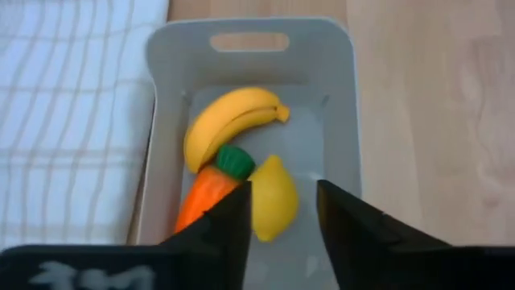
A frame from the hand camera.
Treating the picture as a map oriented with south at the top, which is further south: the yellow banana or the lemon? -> The yellow banana.
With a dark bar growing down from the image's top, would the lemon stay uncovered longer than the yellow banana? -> Yes.
